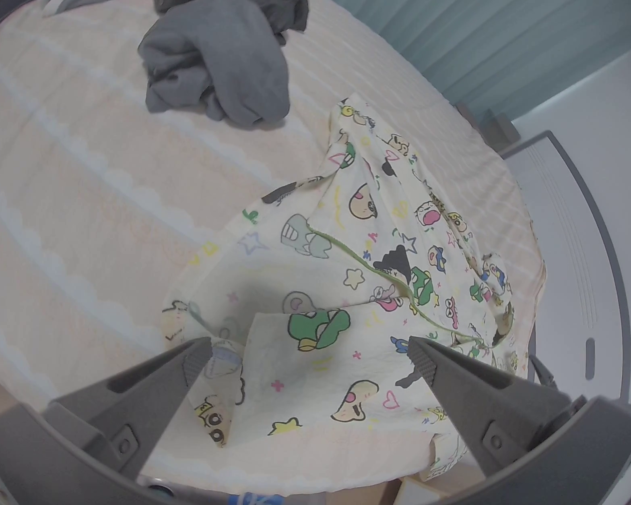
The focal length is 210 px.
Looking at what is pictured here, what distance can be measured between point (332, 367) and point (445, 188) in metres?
0.41

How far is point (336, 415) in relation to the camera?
139 mm

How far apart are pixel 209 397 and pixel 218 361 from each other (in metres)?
0.03

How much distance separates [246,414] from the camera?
0.11m

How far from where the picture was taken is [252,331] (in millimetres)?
132

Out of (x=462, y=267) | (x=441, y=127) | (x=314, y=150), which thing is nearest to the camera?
(x=314, y=150)

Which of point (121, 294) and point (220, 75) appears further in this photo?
point (220, 75)

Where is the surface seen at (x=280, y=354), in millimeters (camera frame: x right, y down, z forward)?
(-23, 70, 134)

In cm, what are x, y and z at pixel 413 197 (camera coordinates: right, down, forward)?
(14.4, -7.9, 28.1)

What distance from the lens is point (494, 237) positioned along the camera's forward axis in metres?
0.48

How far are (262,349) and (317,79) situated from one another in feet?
1.20

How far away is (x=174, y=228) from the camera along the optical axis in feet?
0.42

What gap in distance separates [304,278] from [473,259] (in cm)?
31.6

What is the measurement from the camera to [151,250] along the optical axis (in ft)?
0.38

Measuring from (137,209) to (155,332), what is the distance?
8.5 cm

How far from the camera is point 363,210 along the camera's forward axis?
21.1cm

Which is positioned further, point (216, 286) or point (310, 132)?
point (310, 132)

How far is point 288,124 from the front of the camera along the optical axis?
0.20m

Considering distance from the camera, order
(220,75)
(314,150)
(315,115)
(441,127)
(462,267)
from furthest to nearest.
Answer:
(441,127)
(462,267)
(315,115)
(314,150)
(220,75)

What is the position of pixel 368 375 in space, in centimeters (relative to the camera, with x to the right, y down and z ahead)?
(4.7, 10.8, 16.6)

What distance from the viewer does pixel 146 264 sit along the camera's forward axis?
0.11 metres

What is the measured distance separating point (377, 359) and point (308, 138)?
0.756ft
